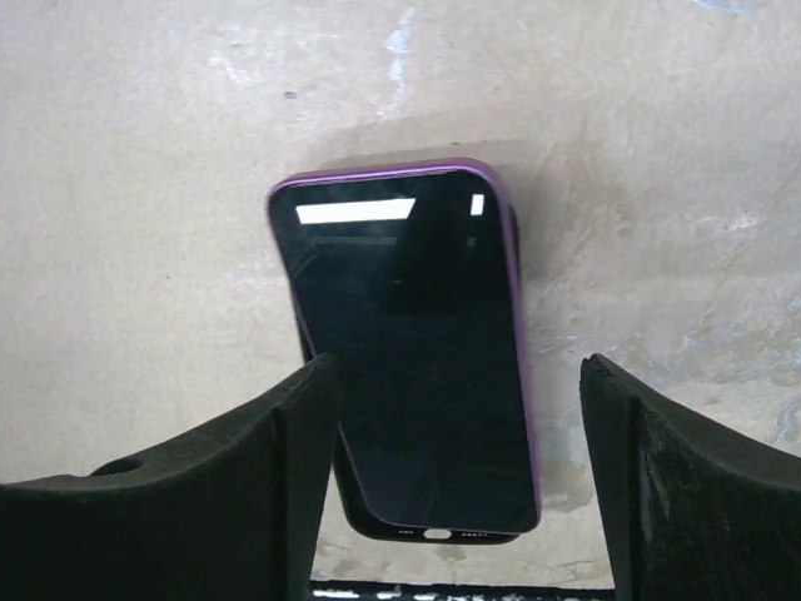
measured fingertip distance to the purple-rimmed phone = 0.03 m
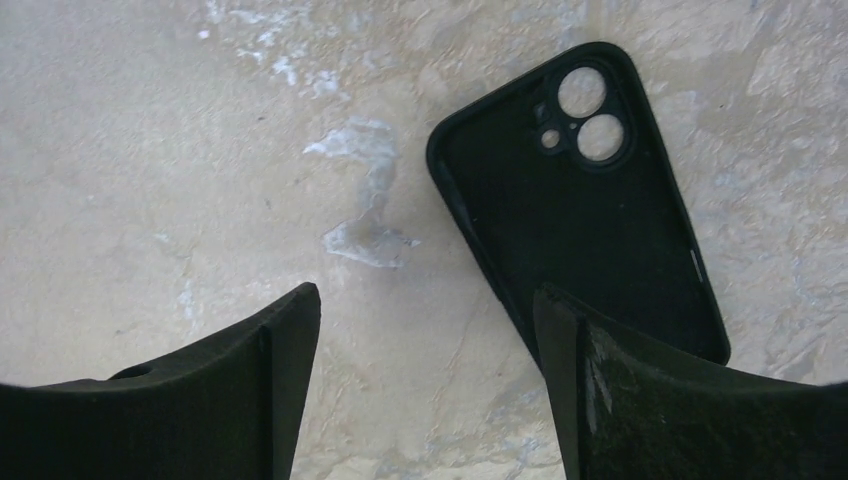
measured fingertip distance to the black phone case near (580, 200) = 0.07 m
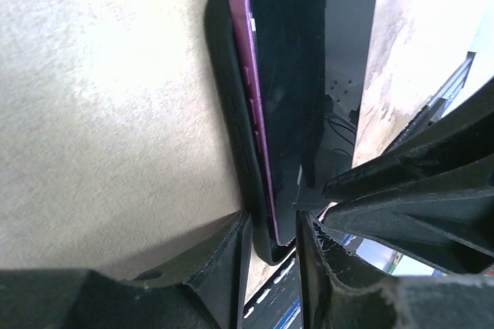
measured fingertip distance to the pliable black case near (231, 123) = 0.06 m
